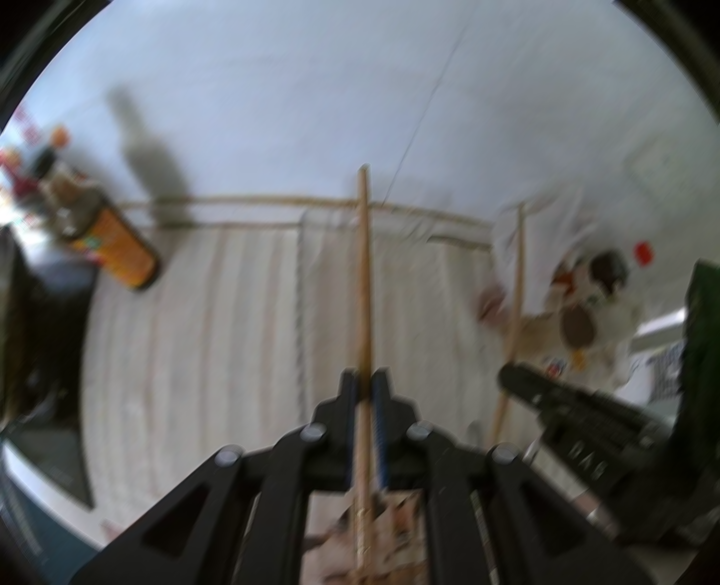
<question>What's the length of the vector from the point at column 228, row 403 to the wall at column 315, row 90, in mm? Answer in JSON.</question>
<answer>{"result_mm": 318}</answer>
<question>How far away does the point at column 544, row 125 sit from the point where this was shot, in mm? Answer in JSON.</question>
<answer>{"result_mm": 174}</answer>
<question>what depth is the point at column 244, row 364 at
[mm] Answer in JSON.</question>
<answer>{"result_mm": 284}</answer>
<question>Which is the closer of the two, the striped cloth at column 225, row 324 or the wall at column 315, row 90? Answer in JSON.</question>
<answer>{"result": "wall"}</answer>
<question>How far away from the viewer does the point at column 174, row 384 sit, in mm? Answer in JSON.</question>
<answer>{"result_mm": 258}</answer>
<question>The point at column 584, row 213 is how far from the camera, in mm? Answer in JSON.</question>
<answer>{"result_mm": 234}</answer>
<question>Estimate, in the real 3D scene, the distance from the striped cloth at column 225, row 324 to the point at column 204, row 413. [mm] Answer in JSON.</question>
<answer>{"result_mm": 107}</answer>
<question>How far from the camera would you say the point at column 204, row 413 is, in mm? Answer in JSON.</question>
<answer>{"result_mm": 258}</answer>
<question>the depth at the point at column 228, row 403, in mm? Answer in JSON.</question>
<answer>{"result_mm": 268}</answer>
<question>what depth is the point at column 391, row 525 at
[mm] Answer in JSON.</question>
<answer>{"result_mm": 256}</answer>
